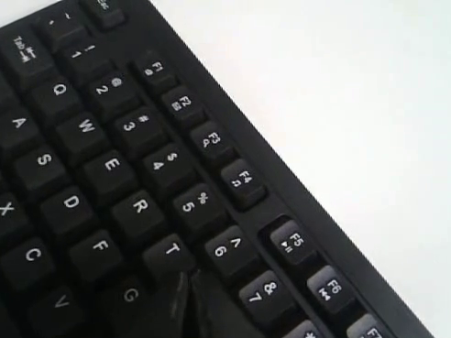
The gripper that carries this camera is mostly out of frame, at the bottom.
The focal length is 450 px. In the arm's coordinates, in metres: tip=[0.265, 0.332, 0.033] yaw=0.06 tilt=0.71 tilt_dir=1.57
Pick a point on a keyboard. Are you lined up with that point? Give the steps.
Keyboard: pixel (74, 164)
Where the gripper would land, going straight down: (182, 333)
Offset right in the picture ≈ -0.040 m
Offset up in the picture ≈ 0.056 m
Picture right, in the arm's axes = (cos(yaw), sin(yaw)) = (cos(0.06), sin(0.06)) = (0.998, 0.060)
Picture up, in the arm's axes = (-sin(yaw), cos(yaw)) = (-0.060, 0.998)
Move = offset right * picture right + offset up * picture up = -0.040 * (0.998, 0.060) + 0.056 * (-0.060, 0.998) = (-0.043, 0.053) m
Goal = tip + move = (0.265, 0.332) + (-0.043, 0.053) = (0.222, 0.385) m
Length of the move = sqrt((-0.043)^2 + 0.053^2) = 0.068 m
Lined up (within 0.02 m)? 0.068 >= 0.02, so no
